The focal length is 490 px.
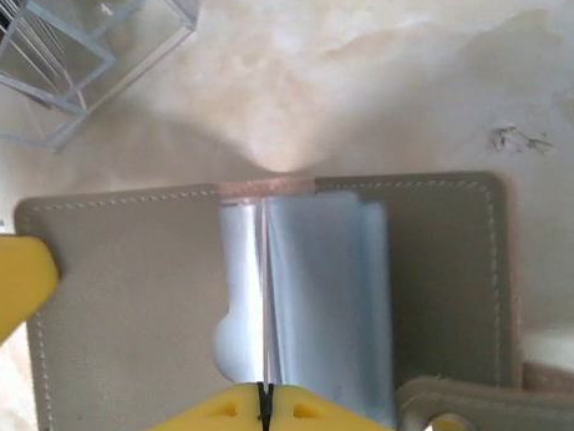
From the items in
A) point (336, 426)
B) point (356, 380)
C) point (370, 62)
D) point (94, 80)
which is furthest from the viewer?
point (94, 80)

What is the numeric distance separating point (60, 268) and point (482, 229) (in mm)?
114

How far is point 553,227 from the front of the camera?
0.126 metres

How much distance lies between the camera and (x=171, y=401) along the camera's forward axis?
135 mm

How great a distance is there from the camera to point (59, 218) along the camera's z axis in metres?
0.136

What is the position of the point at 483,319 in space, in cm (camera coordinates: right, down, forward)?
(4.8, 2.6, 12.2)

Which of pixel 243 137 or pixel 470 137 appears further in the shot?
pixel 243 137

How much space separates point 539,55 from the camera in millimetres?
123

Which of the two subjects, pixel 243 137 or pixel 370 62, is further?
pixel 243 137

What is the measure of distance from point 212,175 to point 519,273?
0.102m

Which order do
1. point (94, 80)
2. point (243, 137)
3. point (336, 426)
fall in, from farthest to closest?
point (94, 80)
point (243, 137)
point (336, 426)

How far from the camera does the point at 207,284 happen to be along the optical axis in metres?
0.133

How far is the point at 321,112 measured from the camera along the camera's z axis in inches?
5.97

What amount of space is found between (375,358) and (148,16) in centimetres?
14.3

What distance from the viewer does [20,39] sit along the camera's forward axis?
0.469 feet

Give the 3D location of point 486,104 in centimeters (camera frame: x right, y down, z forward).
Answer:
(5.2, -2.9, 13.0)

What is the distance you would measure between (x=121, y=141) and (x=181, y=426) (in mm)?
145

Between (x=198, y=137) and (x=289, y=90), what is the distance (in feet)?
0.129

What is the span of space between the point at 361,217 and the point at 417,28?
56 mm

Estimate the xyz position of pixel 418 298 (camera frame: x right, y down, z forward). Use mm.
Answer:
(33, 21, 126)

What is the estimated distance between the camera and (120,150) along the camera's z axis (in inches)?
7.65

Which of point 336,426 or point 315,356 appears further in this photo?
point 315,356

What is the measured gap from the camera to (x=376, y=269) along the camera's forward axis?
0.122 meters
